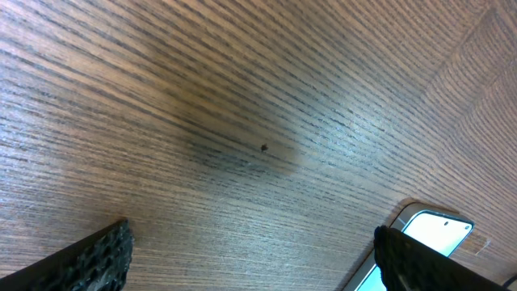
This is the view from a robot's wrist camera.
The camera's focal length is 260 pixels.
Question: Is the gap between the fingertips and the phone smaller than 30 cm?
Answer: Yes

